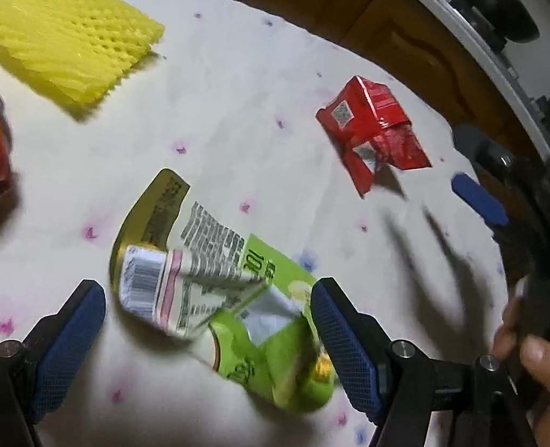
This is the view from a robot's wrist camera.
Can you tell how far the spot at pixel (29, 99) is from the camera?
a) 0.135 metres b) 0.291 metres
a
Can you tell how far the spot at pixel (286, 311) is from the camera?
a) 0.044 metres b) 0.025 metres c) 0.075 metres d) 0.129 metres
d
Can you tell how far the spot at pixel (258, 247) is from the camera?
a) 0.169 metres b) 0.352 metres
a
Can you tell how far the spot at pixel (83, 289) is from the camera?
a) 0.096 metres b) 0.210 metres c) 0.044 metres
a
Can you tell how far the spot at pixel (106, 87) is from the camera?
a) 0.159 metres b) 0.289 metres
a
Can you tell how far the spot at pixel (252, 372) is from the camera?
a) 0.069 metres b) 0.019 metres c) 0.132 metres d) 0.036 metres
c
